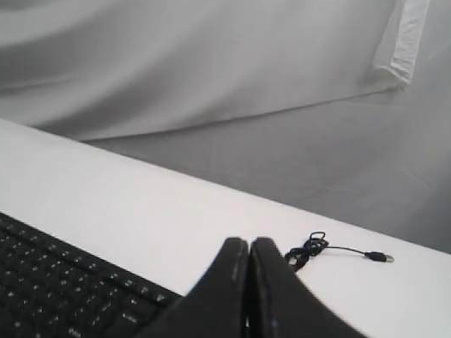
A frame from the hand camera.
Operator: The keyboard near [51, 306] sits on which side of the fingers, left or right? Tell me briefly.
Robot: The keyboard? left.
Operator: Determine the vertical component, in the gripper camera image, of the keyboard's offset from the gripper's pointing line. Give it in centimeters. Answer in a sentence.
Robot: Jog 17.6 cm down.
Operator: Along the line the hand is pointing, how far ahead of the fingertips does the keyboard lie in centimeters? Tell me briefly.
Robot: 22.1 cm.
